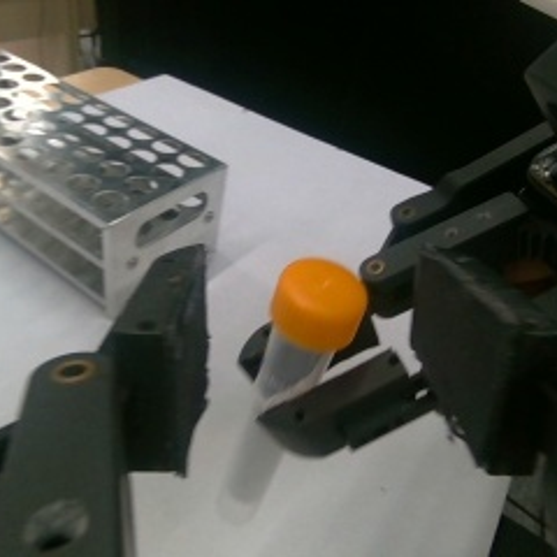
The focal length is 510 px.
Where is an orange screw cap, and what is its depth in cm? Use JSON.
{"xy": [319, 302], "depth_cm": 11.0}
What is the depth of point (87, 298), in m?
0.322
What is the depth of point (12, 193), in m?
0.322
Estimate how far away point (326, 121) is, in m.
1.186
